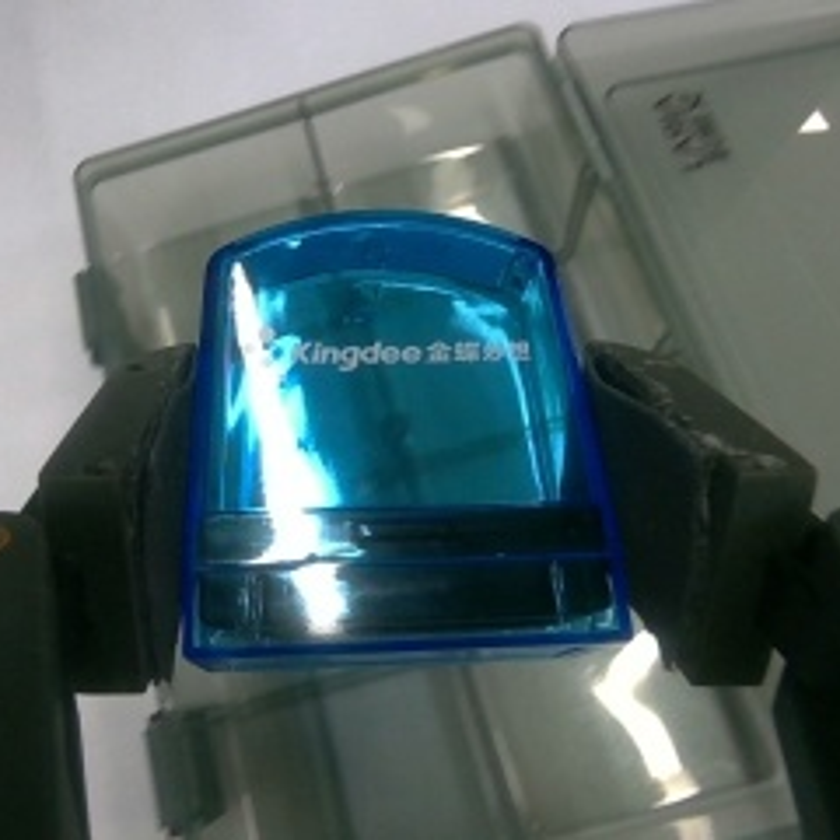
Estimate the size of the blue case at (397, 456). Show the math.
Actual size ≈ 5.2 cm
Endpoints: (386, 216), (407, 660)
Size in the image = √((407 - 386)² + (660 - 216)²) = 444 px
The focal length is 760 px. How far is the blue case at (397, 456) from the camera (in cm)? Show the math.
Distance from the camera = focal length · actual size / size in the image = 760 · 5.2 / 444 = 8.9 cm
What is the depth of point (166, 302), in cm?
23.7
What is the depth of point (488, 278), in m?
0.092
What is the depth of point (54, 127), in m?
0.269
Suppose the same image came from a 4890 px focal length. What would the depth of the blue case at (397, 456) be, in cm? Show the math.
Distance from the camera = focal length · actual size / size in the image = 4890 · 5.2 / 444 = 57.3 cm
